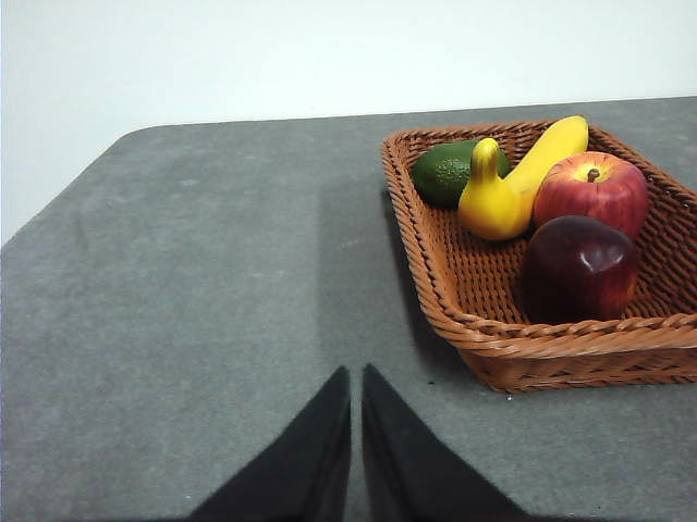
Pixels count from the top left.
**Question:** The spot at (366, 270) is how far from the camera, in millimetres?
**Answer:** 377 millimetres

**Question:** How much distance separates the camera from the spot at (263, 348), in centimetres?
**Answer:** 30.8 centimetres

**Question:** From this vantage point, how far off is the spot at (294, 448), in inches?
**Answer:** 3.3 inches

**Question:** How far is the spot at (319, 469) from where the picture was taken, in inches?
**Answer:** 3.1 inches

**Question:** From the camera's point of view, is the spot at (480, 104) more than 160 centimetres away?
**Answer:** No

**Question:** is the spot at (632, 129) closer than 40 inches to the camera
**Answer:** Yes

